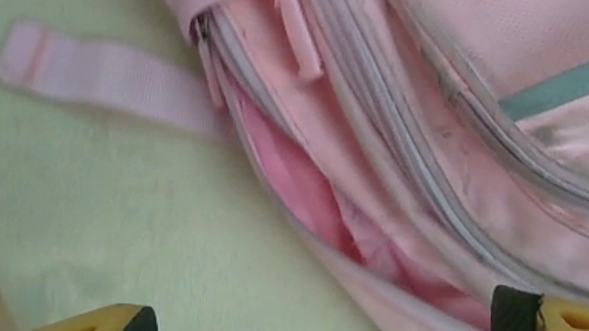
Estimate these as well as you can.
The real-world width of the loose strap is close to 2.7 cm.
The actual length of the loose strap is close to 7.9 cm.
The depth of the bag is 23.5 cm.
The scene depth at the loose strap is 22.7 cm.
